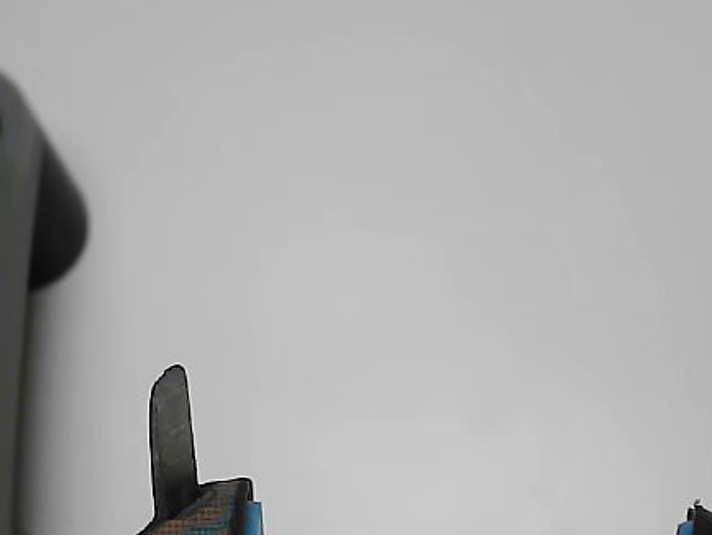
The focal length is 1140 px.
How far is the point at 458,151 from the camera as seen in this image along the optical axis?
1.098ft

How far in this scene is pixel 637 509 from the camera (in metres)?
0.28

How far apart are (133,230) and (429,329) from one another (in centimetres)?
9.6

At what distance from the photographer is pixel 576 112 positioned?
33.7 cm

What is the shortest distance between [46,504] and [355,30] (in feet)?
0.58

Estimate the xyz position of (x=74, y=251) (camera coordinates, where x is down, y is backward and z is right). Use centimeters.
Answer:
(-0.5, -33.8, -8.6)

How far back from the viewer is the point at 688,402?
0.945 feet

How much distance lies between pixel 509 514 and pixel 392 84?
0.461 feet

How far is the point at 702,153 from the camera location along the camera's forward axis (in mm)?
325

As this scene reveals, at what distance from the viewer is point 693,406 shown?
28.8 cm

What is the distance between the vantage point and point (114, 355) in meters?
0.32

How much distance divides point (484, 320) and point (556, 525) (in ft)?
0.20

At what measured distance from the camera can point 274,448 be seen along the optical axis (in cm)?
29.8

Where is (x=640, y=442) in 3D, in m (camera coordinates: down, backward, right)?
(0.045, -0.285, 0.074)

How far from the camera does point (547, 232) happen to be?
0.32m

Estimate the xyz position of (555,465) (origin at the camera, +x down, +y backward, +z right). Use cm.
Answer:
(5.1, -28.5, 5.1)

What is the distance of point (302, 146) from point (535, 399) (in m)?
0.11

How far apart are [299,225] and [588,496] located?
0.377 ft
